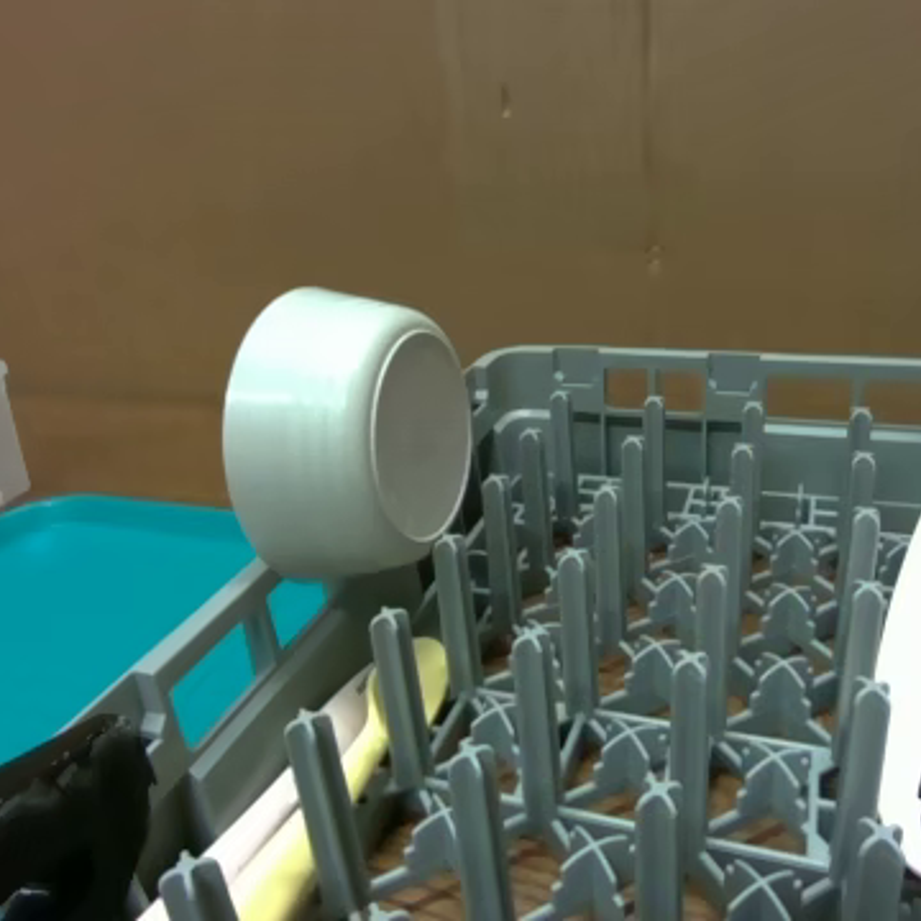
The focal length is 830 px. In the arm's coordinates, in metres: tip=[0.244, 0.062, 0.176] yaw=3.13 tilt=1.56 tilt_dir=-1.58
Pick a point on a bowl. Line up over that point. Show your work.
Bowl: pixel (346, 397)
Spot straight below the gripper: below the image
Gap right in the image ≈ -0.067 m
Gap up in the image ≈ 0.191 m
Image right, in the arm's axes = (cos(yaw), sin(yaw)) = (cos(3.13), sin(3.13)) = (-1.000, 0.012)
Image up, in the arm's axes = (-sin(yaw), cos(yaw)) = (-0.012, -1.000)
Move = gap right · image right + gap up · image up = -0.067 · (-1.000, 0.012) + 0.191 · (-0.012, -1.000) = (0.065, -0.192) m
Goal = tip + move = (0.244, 0.062) + (0.065, -0.192) = (0.309, -0.130) m
Distance to move = √(0.065² + (-0.192)²) = 0.203 m
Lined up already (within 0.02 m)? 0.203 ≥ 0.02, so no
